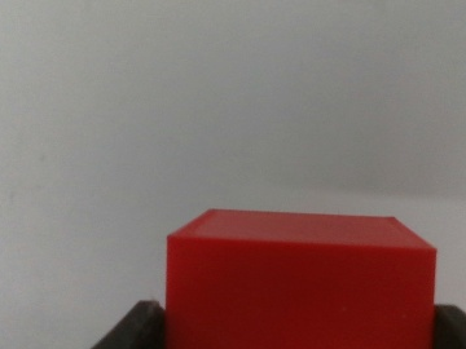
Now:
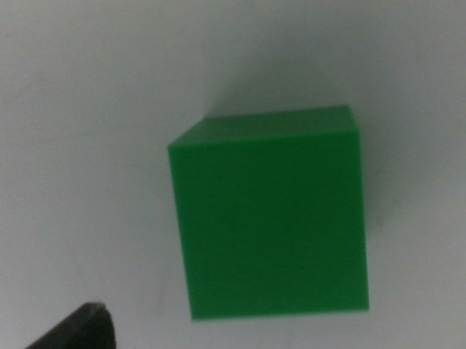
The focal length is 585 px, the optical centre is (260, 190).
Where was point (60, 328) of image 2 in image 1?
on the gripper
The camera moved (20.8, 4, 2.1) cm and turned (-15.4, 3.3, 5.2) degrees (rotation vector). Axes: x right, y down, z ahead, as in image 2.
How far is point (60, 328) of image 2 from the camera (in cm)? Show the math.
Match in image 1: it moves with the camera, so can't triangulate
Depth: about 10.3 cm
